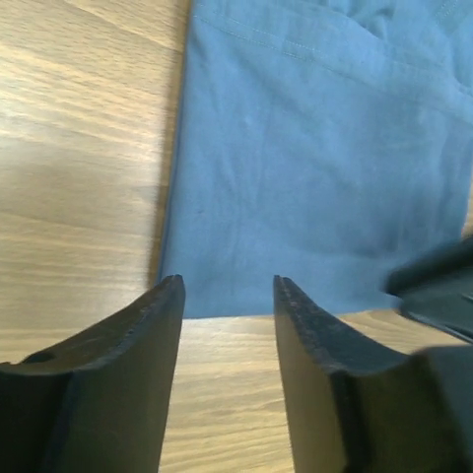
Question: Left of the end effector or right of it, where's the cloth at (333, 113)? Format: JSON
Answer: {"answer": "right"}

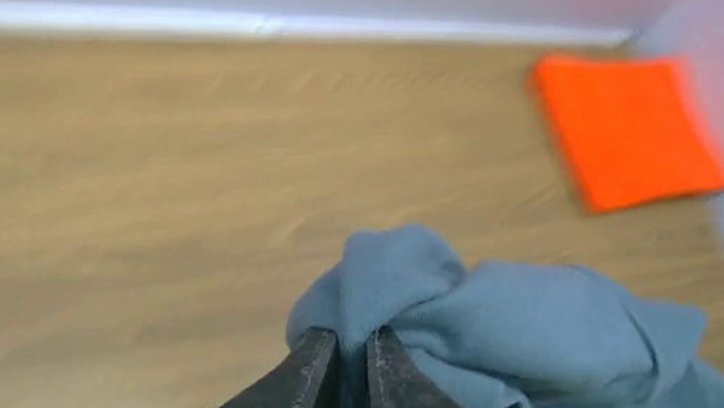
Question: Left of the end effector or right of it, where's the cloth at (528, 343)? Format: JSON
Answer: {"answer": "right"}

